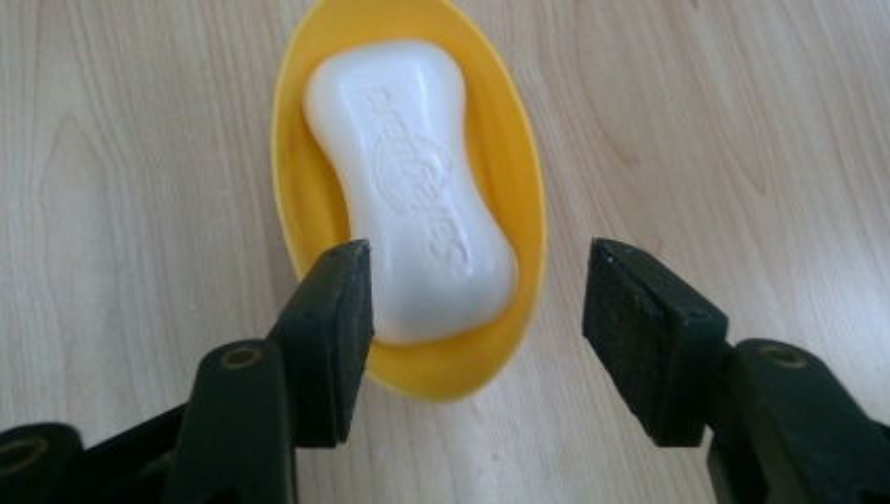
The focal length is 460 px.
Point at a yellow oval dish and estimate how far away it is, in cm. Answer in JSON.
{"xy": [437, 370], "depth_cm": 12.7}
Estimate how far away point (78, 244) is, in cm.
16.4
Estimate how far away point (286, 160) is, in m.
0.133
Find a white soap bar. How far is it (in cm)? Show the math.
Position in the image: (385, 99)
Opposite edges: (367, 46), (461, 330)
Size in the image = √((461 - 367)² + (330 - 46)²) = 299 px
Physical size ≈ 8.9 cm
Depth = focal length × physical size / size in the image = 460 × 8.9 / 299 = 13.7 cm
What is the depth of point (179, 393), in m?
0.161
